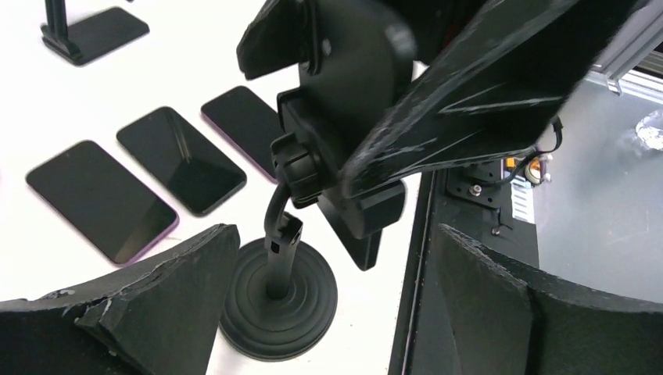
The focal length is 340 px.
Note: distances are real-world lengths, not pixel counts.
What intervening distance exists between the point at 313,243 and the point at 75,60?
383 millimetres

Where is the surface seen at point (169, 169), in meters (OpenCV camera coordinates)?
(-0.180, -0.023, 0.364)

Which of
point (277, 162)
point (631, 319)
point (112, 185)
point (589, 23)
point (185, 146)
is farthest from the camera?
point (185, 146)

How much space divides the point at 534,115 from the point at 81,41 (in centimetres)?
54.6

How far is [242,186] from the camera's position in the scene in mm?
372

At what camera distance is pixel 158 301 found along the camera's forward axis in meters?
0.09

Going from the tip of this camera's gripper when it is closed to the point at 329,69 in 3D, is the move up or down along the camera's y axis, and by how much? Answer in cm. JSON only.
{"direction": "up", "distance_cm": 6.4}

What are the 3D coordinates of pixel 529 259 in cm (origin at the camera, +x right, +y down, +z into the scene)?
(22.1, 7.8, 38.3)

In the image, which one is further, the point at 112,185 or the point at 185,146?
the point at 185,146

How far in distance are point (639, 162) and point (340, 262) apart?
493 mm

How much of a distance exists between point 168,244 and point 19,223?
136 millimetres

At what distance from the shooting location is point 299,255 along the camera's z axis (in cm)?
33.2

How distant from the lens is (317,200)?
0.16 metres

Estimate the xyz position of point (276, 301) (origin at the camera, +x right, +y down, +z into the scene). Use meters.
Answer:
(-0.054, 0.100, 0.306)

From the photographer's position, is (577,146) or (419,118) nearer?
(419,118)

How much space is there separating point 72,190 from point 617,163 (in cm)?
69.8

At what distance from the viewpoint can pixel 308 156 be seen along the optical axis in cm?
14.3

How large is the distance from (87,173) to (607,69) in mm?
813

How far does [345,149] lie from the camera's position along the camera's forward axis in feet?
0.45

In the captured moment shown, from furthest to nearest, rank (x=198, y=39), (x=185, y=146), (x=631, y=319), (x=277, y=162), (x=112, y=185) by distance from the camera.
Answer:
1. (x=198, y=39)
2. (x=185, y=146)
3. (x=112, y=185)
4. (x=277, y=162)
5. (x=631, y=319)

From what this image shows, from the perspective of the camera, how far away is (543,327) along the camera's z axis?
2.69 inches

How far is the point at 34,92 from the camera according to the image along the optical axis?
1.294 feet

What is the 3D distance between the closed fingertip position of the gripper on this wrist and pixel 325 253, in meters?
0.20

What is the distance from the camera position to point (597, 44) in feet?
0.33

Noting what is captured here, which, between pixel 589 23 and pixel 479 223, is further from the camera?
pixel 479 223

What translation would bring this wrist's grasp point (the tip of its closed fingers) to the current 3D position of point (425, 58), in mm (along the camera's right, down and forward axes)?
(45, -83, 15)

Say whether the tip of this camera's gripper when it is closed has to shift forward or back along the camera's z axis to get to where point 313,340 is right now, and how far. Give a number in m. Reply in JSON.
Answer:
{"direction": "forward", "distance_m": 0.152}
